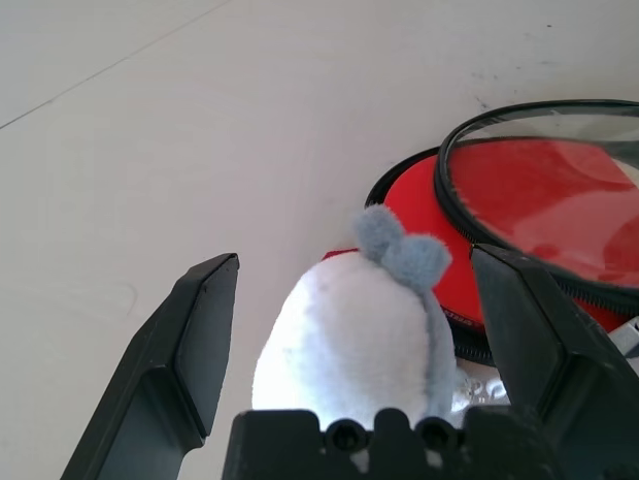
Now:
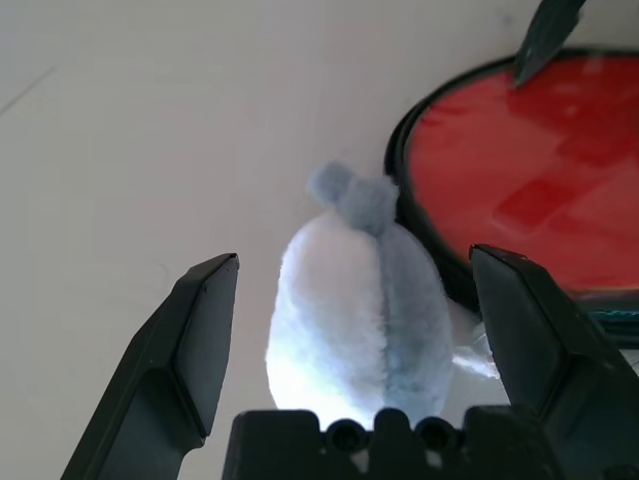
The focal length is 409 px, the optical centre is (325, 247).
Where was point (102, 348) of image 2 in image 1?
[85, 354]
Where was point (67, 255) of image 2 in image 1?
[62, 267]
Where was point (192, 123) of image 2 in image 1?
[197, 165]
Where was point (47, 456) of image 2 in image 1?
[13, 454]
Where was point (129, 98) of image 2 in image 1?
[141, 138]
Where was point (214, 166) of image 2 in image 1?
[214, 203]
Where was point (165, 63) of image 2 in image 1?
[178, 113]
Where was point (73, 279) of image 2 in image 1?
[65, 289]
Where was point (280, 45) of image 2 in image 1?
[283, 111]
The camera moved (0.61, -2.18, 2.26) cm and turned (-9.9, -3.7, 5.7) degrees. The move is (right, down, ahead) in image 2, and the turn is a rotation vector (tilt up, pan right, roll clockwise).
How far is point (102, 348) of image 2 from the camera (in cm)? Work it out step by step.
Same point in image 1: (85, 354)
Lens distortion: small
Without the rotation = (85, 354) rotated by (9.9, 3.7, -5.7) degrees = (134, 299)
Shift in y = 299 - 348 = -49 px
Pixels from centre = 299 - 247 = 52 px
Depth = (focal length * move down - pixels from centre * move ahead) / shift = (409 * (-2.18) - 52 * 2.26) / (-49) = (-891.62 - 117.52) / (-49) = -1009.14 / (-49) = 20.6 cm
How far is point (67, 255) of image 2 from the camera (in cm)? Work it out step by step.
Same point in image 1: (62, 267)
Lens distortion: small
Without the rotation = (62, 267) rotated by (9.9, 3.7, -5.7) degrees = (97, 221)
Shift in y = 221 - 255 = -34 px
Pixels from centre = 221 - 247 = -26 px
Depth = (focal length * move down - pixels from centre * move ahead) / shift = (409 * (-2.18) - (-26) * 2.26) / (-34) = (-891.62 - (-58.76)) / (-34) = -832.86 / (-34) = 24.5 cm
